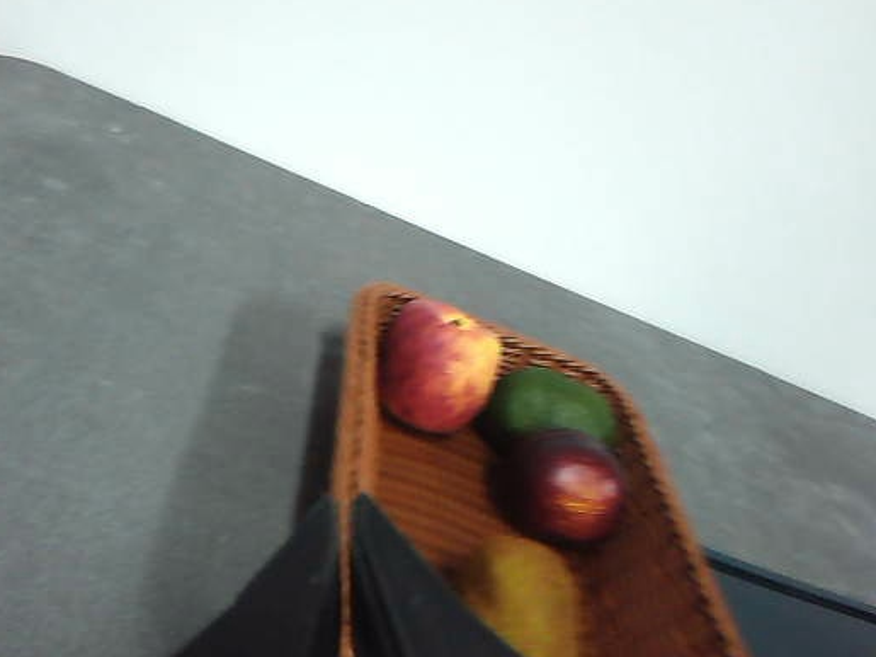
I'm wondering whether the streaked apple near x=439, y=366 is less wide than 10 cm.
yes
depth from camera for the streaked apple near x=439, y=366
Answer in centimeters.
about 42.3 cm
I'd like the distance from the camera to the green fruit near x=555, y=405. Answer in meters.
about 0.453 m
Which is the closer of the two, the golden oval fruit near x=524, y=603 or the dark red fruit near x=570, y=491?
the golden oval fruit
